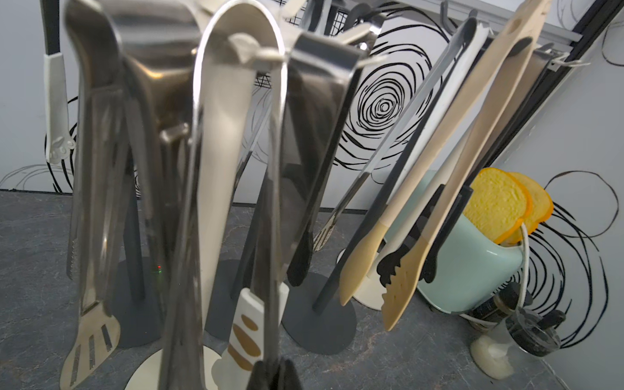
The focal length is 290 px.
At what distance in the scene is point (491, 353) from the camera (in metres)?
0.521

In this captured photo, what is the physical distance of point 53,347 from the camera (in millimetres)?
317

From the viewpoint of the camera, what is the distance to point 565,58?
621mm

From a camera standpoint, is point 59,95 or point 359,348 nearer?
point 59,95

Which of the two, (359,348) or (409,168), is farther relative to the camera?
(359,348)

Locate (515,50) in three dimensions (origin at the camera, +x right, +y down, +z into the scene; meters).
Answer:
(0.134, -0.090, 0.220)

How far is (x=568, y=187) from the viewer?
0.636 meters

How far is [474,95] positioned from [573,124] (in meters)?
0.559

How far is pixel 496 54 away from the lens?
0.221 meters

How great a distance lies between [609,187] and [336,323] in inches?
20.72

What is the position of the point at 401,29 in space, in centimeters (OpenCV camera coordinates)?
(14.7, -26.2, 53.2)

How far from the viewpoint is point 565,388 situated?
595 mm

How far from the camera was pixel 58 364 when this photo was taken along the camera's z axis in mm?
306

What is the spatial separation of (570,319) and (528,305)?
0.066 meters

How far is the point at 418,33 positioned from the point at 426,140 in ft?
1.222

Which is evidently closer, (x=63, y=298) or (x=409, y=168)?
(x=409, y=168)

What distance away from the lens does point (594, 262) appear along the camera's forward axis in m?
0.591

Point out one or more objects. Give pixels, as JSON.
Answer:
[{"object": "cream rack", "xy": [219, 159]}]
